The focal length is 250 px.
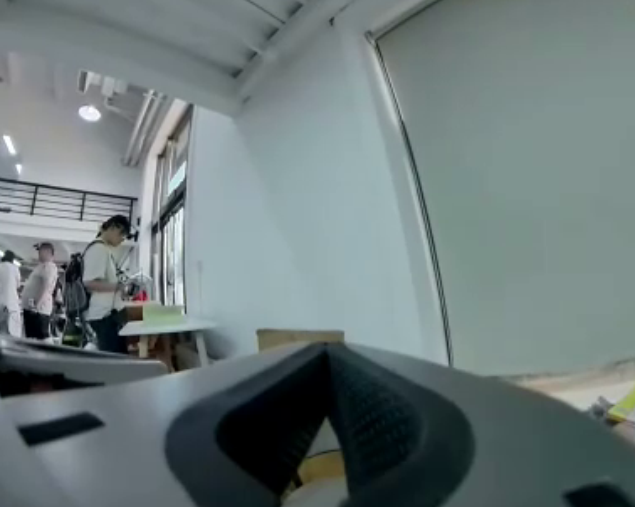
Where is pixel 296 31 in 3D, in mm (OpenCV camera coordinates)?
(-140, -1310, 1173)

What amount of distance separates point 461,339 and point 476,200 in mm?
535

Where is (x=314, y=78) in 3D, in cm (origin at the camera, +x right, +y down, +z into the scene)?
(-2.1, -95.4, 119.2)

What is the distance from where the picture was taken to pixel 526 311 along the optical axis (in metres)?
0.72

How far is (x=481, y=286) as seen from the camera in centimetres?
83.7

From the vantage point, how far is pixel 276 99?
1432 millimetres

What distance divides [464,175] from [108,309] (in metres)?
2.08

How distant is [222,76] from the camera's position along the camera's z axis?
158.8cm

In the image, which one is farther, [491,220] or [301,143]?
[301,143]

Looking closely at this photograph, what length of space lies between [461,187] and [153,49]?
78.19 inches

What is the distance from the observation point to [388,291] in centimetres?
88.8

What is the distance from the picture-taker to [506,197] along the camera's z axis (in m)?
0.77

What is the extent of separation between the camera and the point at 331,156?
43.08 inches

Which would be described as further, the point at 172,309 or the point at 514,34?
the point at 172,309

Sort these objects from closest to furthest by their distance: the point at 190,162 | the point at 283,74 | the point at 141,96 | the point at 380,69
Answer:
the point at 380,69 → the point at 283,74 → the point at 190,162 → the point at 141,96

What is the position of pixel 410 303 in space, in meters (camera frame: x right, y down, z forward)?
(0.309, 0.170, 0.820)

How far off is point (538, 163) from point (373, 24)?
1.15 meters

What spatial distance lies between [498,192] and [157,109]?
17.320ft

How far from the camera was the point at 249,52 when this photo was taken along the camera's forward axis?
1.47 m

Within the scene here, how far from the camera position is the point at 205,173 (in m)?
2.15

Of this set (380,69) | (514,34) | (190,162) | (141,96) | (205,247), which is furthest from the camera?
(141,96)

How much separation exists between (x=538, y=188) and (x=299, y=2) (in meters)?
1.65

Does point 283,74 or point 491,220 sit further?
point 283,74
